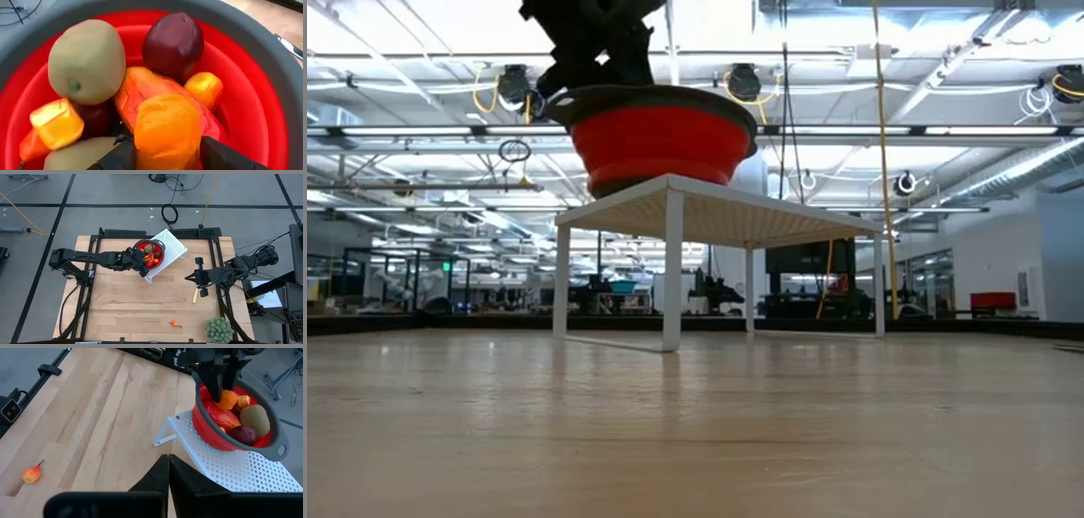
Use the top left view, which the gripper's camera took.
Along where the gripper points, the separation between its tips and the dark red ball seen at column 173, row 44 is 49 millimetres.
